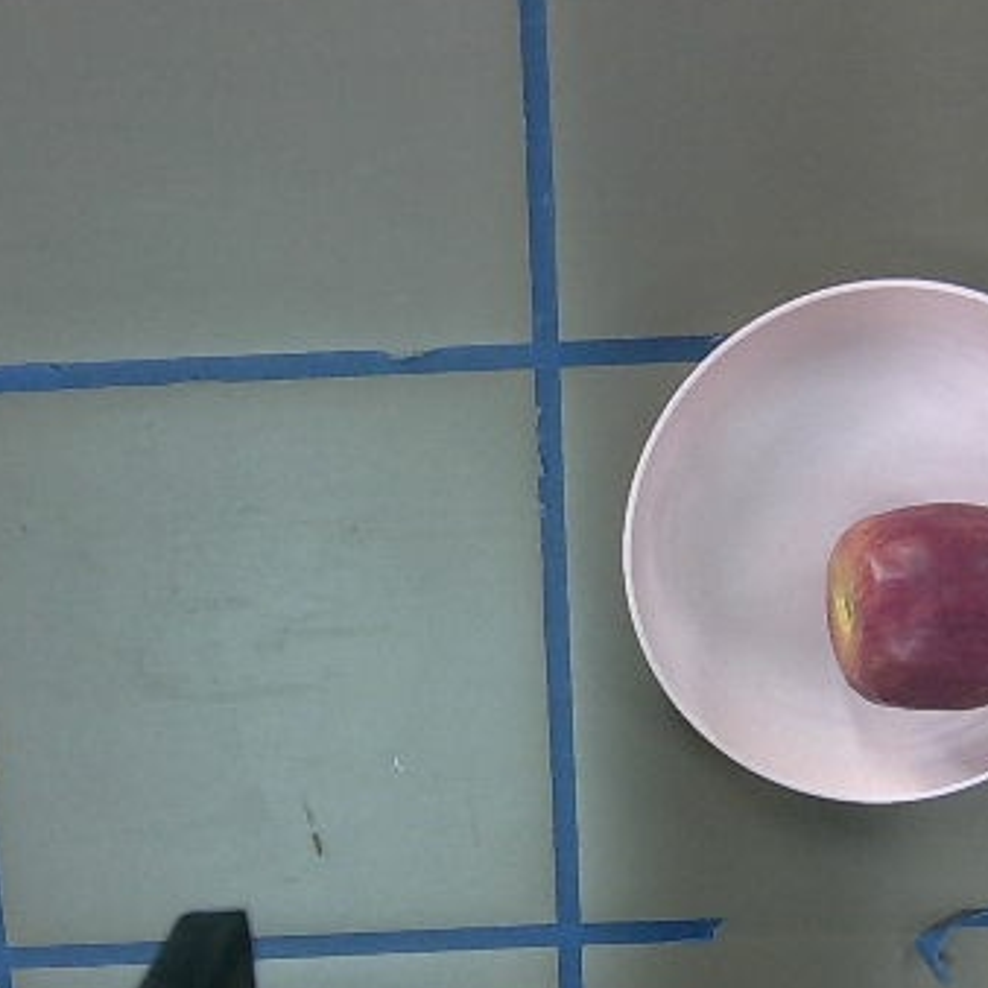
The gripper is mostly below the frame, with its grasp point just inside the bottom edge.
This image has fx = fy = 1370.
Q: What's the lateral misalignment of the apple at x=933, y=586 relative to the jaws? Answer in a sentence.
A: The lateral offset of the apple at x=933, y=586 from the gripper fingertips is 4.2 inches to the right.
Q: Tell me the gap between the fingertips and the bowl at x=895, y=393. Answer in a sentence.
A: The bowl at x=895, y=393 sits 15.6 inches from the gripper's fingertips.
Q: How far does the TCP still need to travel forward to reach the level of the apple at x=933, y=586? Answer in a sentence.
A: Projected onto the approach axis, the distance from the fingertips to the apple at x=933, y=586 comes to 12.1 inches.
